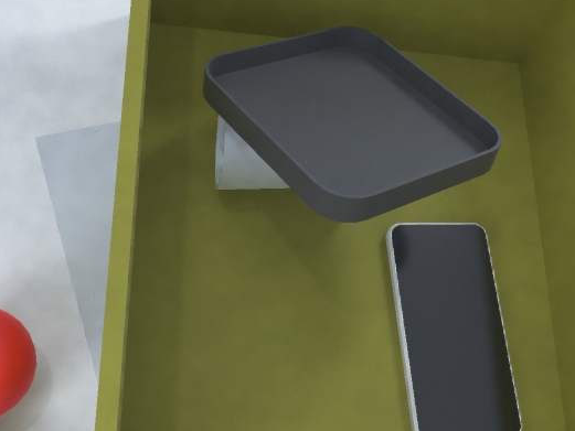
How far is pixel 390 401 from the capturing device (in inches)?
20.43

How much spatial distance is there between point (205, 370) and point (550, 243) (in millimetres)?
252

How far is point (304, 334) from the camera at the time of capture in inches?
20.73

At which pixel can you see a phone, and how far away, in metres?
(451,335), 0.536 metres

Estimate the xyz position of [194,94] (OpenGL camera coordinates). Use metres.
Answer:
(-0.064, 0.084, -0.582)

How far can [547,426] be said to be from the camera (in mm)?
531

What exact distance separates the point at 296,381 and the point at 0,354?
0.176 metres

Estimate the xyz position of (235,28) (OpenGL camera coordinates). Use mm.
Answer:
(-37, 135, -605)

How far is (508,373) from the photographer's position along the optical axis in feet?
1.746

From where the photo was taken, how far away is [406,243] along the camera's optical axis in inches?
21.91

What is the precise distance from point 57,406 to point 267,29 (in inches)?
11.76

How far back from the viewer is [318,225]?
559mm

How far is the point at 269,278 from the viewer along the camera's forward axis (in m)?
0.538

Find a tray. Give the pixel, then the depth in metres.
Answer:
(350,121), 0.501 metres

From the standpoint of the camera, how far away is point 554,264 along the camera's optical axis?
0.564m
